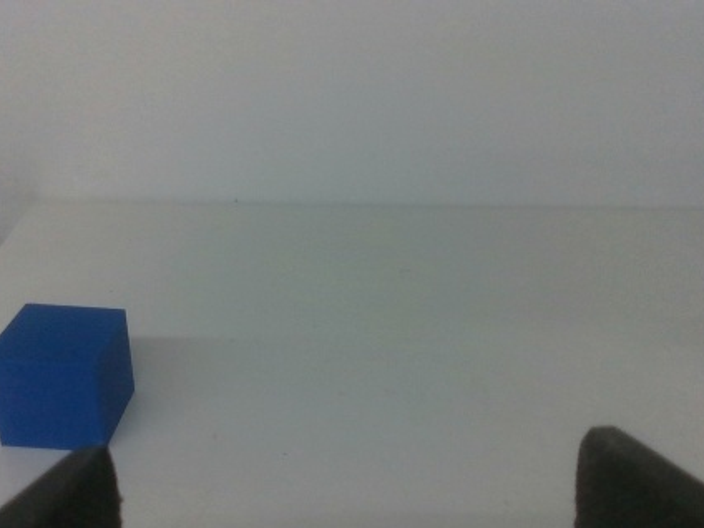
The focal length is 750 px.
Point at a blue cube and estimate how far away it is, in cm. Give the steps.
Position in the image: (55, 359)
Endpoints: (53, 446), (62, 305)
Apparent span = sqrt((62 - 53)^2 + (446 - 305)^2) = 141 px
Real span ≈ 7.0 cm
Distance = focal length * real span / apparent span = 750 * 7.0 / 141 = 37.2 cm
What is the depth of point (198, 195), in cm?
63.2
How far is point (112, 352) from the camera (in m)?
0.364
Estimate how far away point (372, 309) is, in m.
0.488
